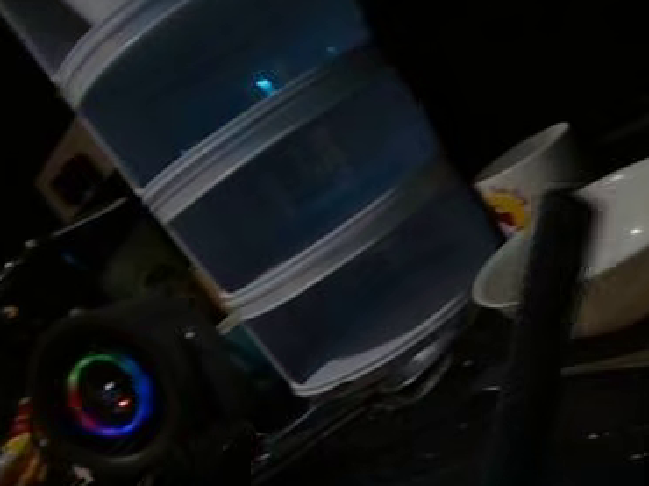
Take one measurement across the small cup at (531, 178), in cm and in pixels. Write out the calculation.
Real size ≈ 7.9 cm
Endpoints: (490, 206), (576, 149)
Size in pixels = sqrt((576 - 490)^2 + (206 - 149)^2) = 103 px
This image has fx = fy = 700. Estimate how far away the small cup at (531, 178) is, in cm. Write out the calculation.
Distance from the camera = focal length * real size / size in pixels = 700 * 7.9 / 103 = 53.7 cm
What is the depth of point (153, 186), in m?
0.567
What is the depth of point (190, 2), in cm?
50.2
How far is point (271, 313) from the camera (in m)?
0.605
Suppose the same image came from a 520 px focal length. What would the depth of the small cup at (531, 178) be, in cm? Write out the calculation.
Distance from the camera = focal length * real size / size in pixels = 520 * 7.9 / 103 = 39.9 cm
